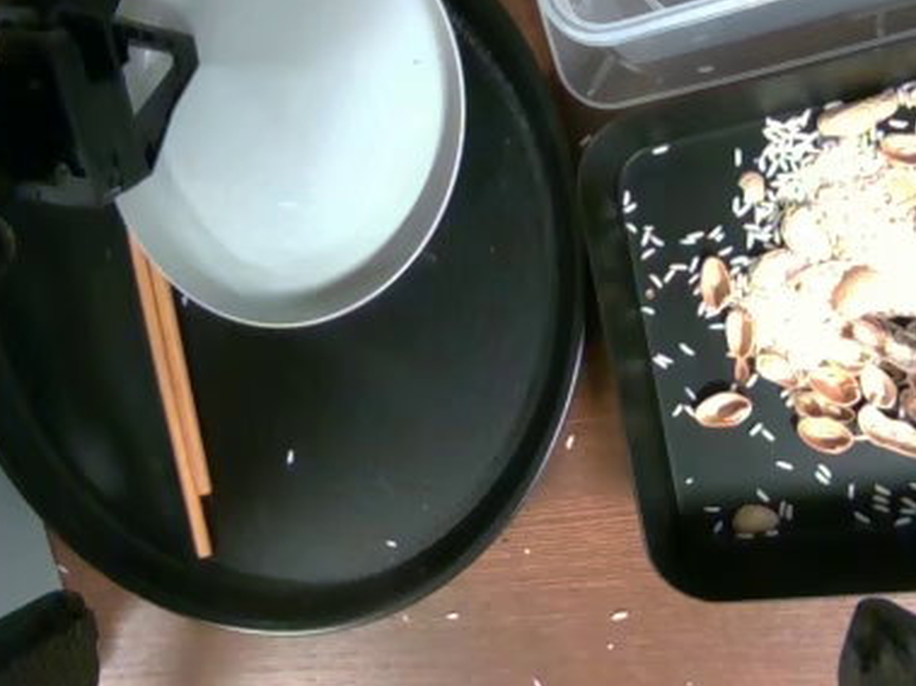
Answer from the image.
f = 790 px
left or right to line up w/ the round black tray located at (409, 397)? Tell me briefly.
=> Left.
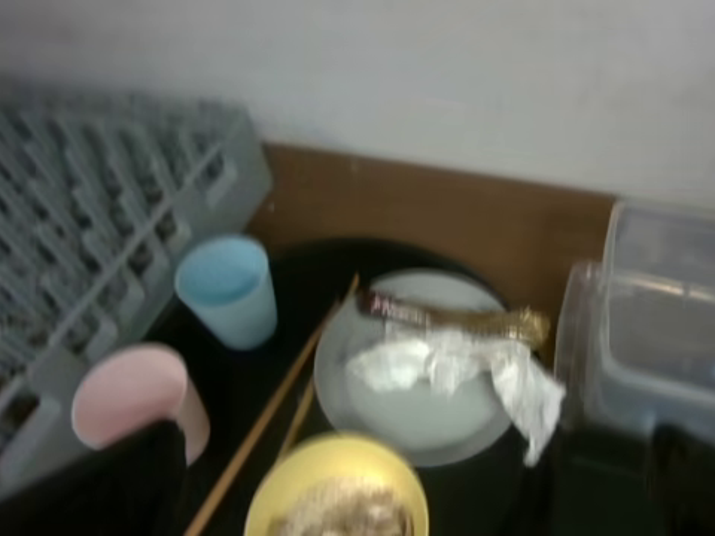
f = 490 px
left or right to line up w/ the plate located at (438, 426)? Tell me briefly.
=> Right.
